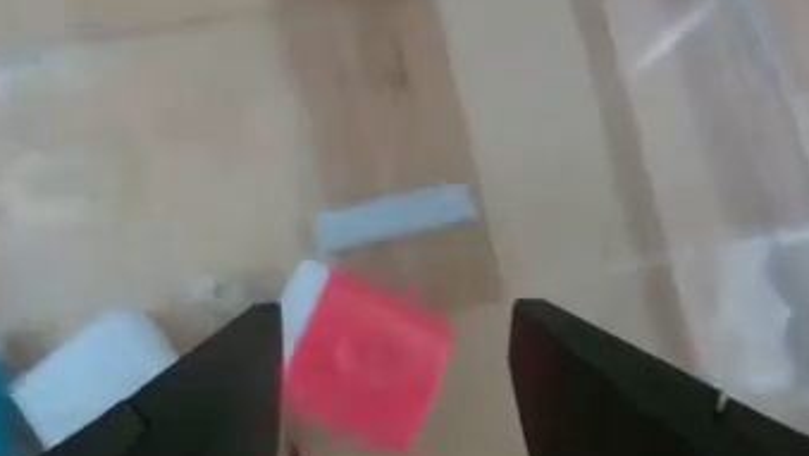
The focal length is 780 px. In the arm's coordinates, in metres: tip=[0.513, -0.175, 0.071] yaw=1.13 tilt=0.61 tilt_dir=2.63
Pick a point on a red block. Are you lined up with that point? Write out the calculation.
Red block: at (368, 359)
Spot straight below the gripper: (381, 353)
Offset right in the image ≈ -0.003 m
Offset up in the image ≈ -0.001 m
Image right, in the arm's axes = (cos(yaw), sin(yaw)) = (cos(1.13), sin(1.13)) = (0.427, 0.904)
Image up, in the arm's axes = (-sin(yaw), cos(yaw)) = (-0.904, 0.427)
Move = offset right × image right + offset up × image up = -0.003 × (0.427, 0.904) + (-0.001) × (-0.904, 0.427) = (0.000, -0.003) m
Target = tip + move = (0.513, -0.175) + (0.000, -0.003) = (0.513, -0.178) m
Length of the move = √(0.000² + (-0.003)²) = 0.003 m
Lined up (within 0.02 m)? 0.003 < 0.02, so yes
